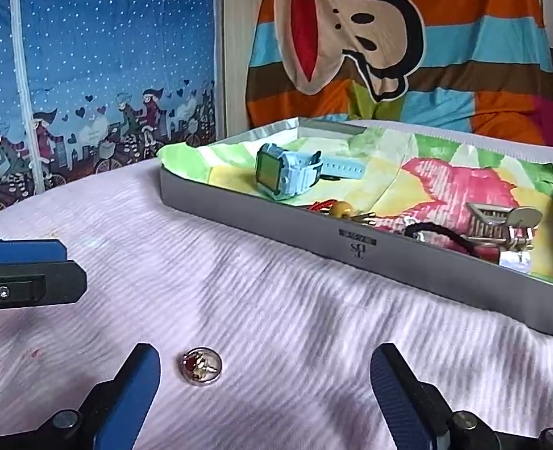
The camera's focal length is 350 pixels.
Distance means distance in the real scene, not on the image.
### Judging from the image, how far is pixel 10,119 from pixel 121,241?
72.8 cm

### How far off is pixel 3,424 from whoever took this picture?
9.8 cm

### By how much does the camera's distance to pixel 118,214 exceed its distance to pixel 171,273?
4.3 cm

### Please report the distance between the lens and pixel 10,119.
64.1 cm

